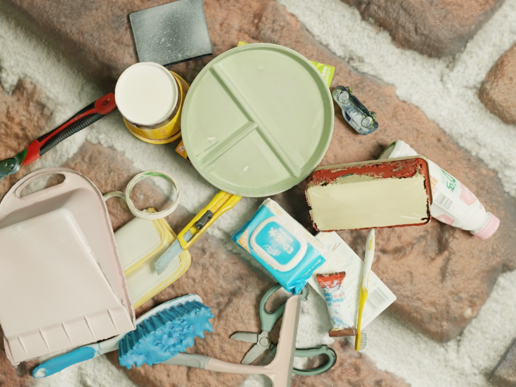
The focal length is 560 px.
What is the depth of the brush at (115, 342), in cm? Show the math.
Edge pixels: (32, 371), (210, 323)
Actual size parallel to the image plane ≈ 29.1 cm
Apparent size = sqrt((210 - 32)^2 + (371 - 323)^2) = 184 px
Depth = focal length * actual size / apparent size = 560 * 29.1 / 184 = 88.6 cm
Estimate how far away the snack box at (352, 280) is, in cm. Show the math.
Edge pixels: (315, 235), (385, 309)
Actual size parallel to the image plane ≈ 16.0 cm
Apparent size = sqrt((385 - 315)^2 + (309 - 235)^2) = 102 px
Depth = focal length * actual size / apparent size = 560 * 16.0 / 102 = 87.8 cm
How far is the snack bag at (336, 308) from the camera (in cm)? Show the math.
Edge pixels: (329, 273), (342, 336)
Actual size parallel to the image plane ≈ 9.9 cm
Apparent size = sqrt((342 - 329)^2 + (336 - 273)^2) = 64 px
Depth = focal length * actual size / apparent size = 560 * 9.9 / 64 = 86.6 cm
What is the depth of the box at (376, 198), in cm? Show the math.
Edge pixels: (305, 196), (430, 188)
Actual size parallel to the image plane ≈ 18.2 cm
Apparent size = sqrt((430 - 305)^2 + (196 - 188)^2) = 125 px
Depth = focal length * actual size / apparent size = 560 * 18.2 / 125 = 81.5 cm
